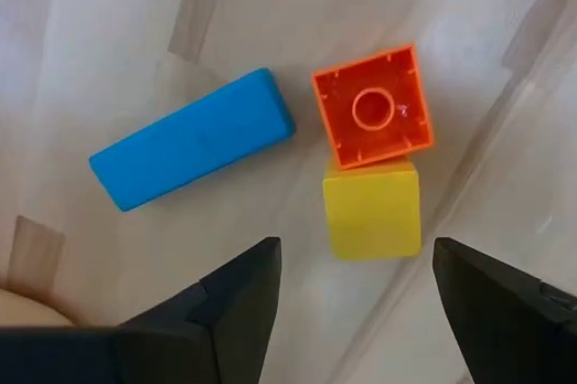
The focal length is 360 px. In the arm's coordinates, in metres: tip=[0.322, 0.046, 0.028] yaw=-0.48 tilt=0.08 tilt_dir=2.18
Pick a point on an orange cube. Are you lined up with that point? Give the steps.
Orange cube: pixel (369, 89)
Spot straight below the gripper: (359, 239)
Error right in the image ≈ 0.001 m
Error up in the image ≈ 0.047 m
Image right, in the arm's axes = (cos(yaw), sin(yaw)) = (cos(-0.48), sin(-0.48)) = (0.887, -0.462)
Image up, in the arm's axes = (-sin(yaw), cos(yaw)) = (0.462, 0.887)
Move = error right * image right + error up * image up = 0.001 * (0.887, -0.462) + 0.047 * (0.462, 0.887) = (0.023, 0.041) m
Target = tip + move = (0.322, 0.046) + (0.023, 0.041) = (0.345, 0.087) m
Distance to move = sqrt(0.023^2 + 0.041^2) = 0.047 m
Lined up (within 0.02 m)? 0.047 >= 0.02, so no
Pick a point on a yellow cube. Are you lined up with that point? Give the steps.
Yellow cube: pixel (371, 192)
Spot straight below the gripper: (359, 239)
Error right in the image ≈ 0.003 m
Error up in the image ≈ 0.016 m
Image right, in the arm's axes = (cos(yaw), sin(yaw)) = (cos(-0.48), sin(-0.48)) = (0.887, -0.462)
Image up, in the arm's axes = (-sin(yaw), cos(yaw)) = (0.462, 0.887)
Move = error right * image right + error up * image up = 0.003 * (0.887, -0.462) + 0.016 * (0.462, 0.887) = (0.010, 0.013) m
Target = tip + move = (0.322, 0.046) + (0.010, 0.013) = (0.332, 0.059) m
Distance to move = sqrt(0.010^2 + 0.013^2) = 0.016 m
Lined up (within 0.02 m)? 0.016 < 0.02, so yes
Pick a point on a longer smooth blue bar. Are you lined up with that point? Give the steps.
Longer smooth blue bar: pixel (236, 120)
Spot straight below the gripper: (359, 239)
Error right in the image ≈ -0.043 m
Error up in the image ≈ 0.036 m
Image right, in the arm's axes = (cos(yaw), sin(yaw)) = (cos(-0.48), sin(-0.48)) = (0.887, -0.462)
Image up, in the arm's axes = (-sin(yaw), cos(yaw)) = (0.462, 0.887)
Move = error right * image right + error up * image up = -0.043 * (0.887, -0.462) + 0.036 * (0.462, 0.887) = (-0.022, 0.052) m
Target = tip + move = (0.322, 0.046) + (-0.022, 0.052) = (0.300, 0.098) m
Distance to move = sqrt((-0.022)^2 + 0.052^2) = 0.056 m
Lined up (within 0.02 m)? 0.056 >= 0.02, so no
